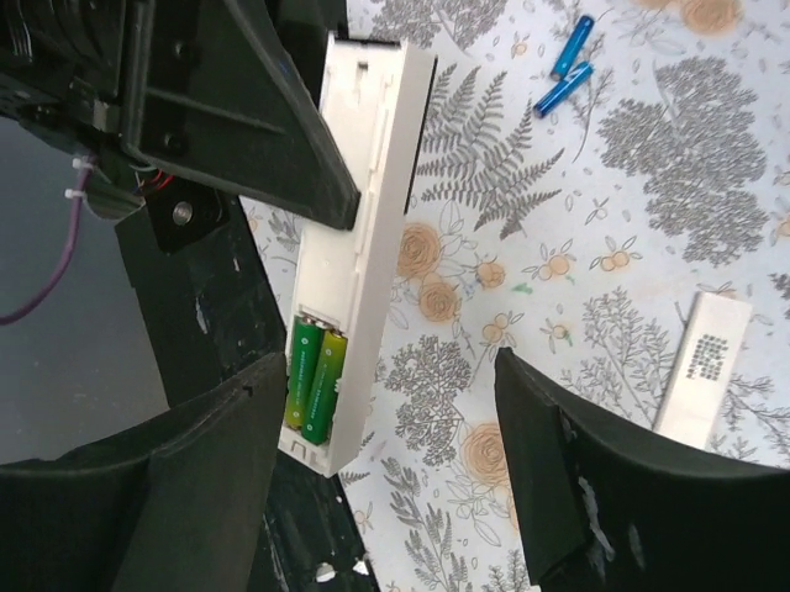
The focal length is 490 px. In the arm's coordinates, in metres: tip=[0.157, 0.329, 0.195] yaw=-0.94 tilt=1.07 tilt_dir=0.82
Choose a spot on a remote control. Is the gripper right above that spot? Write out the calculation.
Remote control: at (367, 160)
Going straight down, the gripper lands at: (483, 374)
Error right in the picture ≈ -0.003 m
Error up in the picture ≈ 0.060 m
Picture right, in the arm's axes = (cos(yaw), sin(yaw)) = (cos(-0.94), sin(-0.94)) = (0.590, -0.808)
Picture up, in the arm's axes = (-sin(yaw), cos(yaw)) = (0.808, 0.590)
Move = error right · picture right + error up · picture up = -0.003 · (0.590, -0.808) + 0.060 · (0.808, 0.590) = (0.047, 0.038) m
Target = tip + move = (0.157, 0.329) + (0.047, 0.038) = (0.204, 0.367) m
Distance to move = √(0.047² + 0.038²) = 0.060 m
Lined up (within 0.02 m)? 0.060 ≥ 0.02, so no
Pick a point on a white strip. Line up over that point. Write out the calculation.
White strip: at (701, 370)
Going straight down, the gripper lands at: (483, 374)
Error right in the picture ≈ 0.125 m
Error up in the picture ≈ 0.002 m
Picture right, in the arm's axes = (cos(yaw), sin(yaw)) = (cos(-0.94), sin(-0.94)) = (0.590, -0.808)
Picture up, in the arm's axes = (-sin(yaw), cos(yaw)) = (0.808, 0.590)
Move = error right · picture right + error up · picture up = 0.125 · (0.590, -0.808) + 0.002 · (0.808, 0.590) = (0.075, -0.100) m
Target = tip + move = (0.157, 0.329) + (0.075, -0.100) = (0.232, 0.229) m
Distance to move = √(0.075² + (-0.100)²) = 0.125 m
Already lined up (within 0.02 m)? 0.125 ≥ 0.02, so no
